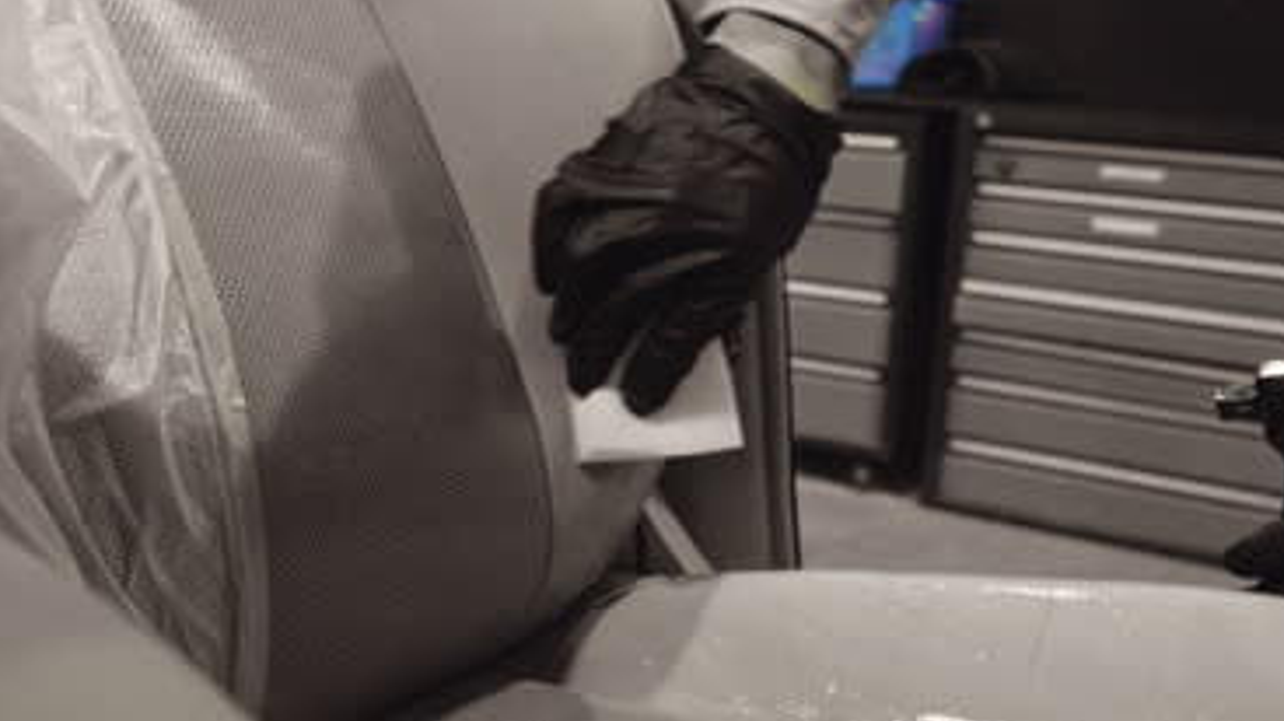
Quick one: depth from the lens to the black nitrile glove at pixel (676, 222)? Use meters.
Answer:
0.942 meters.
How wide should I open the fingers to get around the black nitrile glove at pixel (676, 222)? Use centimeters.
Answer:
I'd estimate 9.7 centimeters.
